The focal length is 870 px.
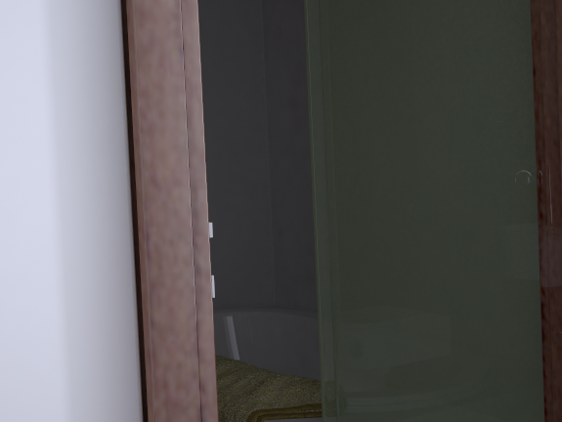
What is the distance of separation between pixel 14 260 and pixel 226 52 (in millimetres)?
3262

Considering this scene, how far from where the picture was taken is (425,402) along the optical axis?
1.92m

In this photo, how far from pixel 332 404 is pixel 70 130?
145 cm

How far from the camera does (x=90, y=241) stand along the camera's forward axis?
94 centimetres

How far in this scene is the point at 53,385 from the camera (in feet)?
3.01

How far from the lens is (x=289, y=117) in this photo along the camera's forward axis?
4.02 m

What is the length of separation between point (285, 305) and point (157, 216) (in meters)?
3.28

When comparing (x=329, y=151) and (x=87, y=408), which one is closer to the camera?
(x=87, y=408)

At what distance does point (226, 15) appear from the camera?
4049 millimetres

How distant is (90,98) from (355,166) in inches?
47.1

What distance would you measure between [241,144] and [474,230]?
245cm

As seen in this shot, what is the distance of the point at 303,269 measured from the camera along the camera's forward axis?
402cm

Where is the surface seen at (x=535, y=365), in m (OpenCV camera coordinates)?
(0.47, 0.29, 1.66)

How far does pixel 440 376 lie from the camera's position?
6.16 ft

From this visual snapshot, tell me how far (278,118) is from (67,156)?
3.22m

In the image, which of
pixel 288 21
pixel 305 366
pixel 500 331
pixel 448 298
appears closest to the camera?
pixel 500 331

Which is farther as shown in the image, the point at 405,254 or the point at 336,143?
the point at 336,143

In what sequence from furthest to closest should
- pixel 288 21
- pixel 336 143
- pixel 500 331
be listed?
1. pixel 288 21
2. pixel 336 143
3. pixel 500 331

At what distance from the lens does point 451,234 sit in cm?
182

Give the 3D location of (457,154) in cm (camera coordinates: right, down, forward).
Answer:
(36, -11, 178)

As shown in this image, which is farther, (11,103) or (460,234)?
(460,234)

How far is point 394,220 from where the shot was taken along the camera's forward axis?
196 centimetres

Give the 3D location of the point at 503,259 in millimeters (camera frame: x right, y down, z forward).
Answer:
(429, 93, 1705)
